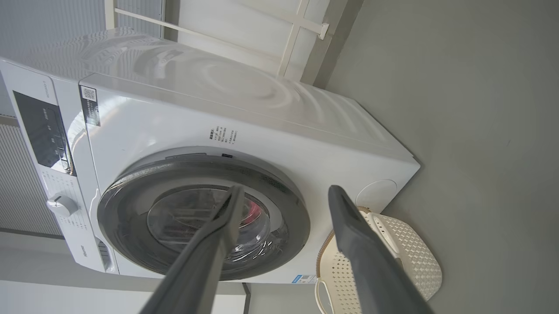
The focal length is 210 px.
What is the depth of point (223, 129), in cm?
38.5
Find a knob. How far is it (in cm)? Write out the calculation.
Position in the image: (60, 205)
Endpoints: (55, 196), (70, 215)
Size in the image = sqrt((70 - 55)**2 + (215 - 196)**2) = 24 px
Real size ~ 5.2 cm
Depth = focal length * real size / size in the image = 210 * 5.2 / 24 = 45.5 cm
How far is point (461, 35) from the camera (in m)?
0.47
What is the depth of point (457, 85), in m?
0.48
